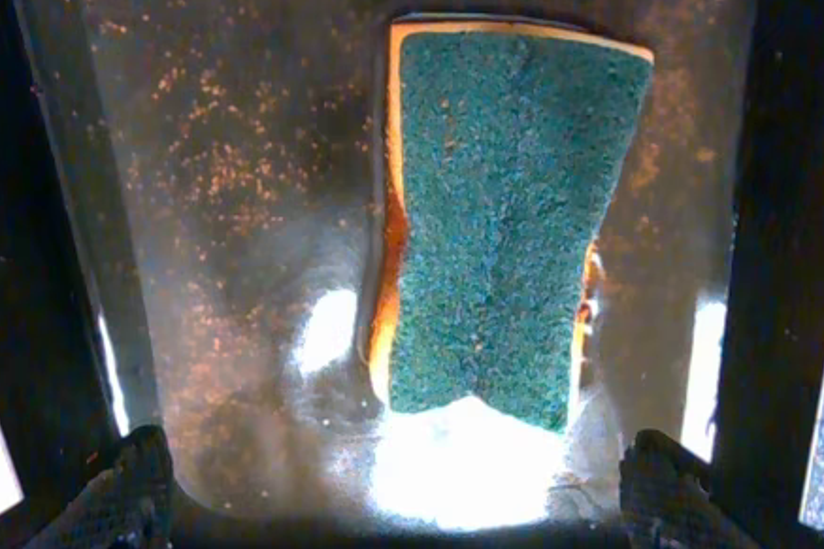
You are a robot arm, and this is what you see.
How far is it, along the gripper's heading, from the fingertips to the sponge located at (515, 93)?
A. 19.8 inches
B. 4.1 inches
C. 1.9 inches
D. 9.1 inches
C

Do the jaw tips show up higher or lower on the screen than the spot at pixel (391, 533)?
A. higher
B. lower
A

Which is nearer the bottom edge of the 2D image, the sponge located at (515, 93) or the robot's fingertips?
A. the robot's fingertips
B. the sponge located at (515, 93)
A

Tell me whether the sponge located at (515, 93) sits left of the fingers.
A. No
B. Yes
A

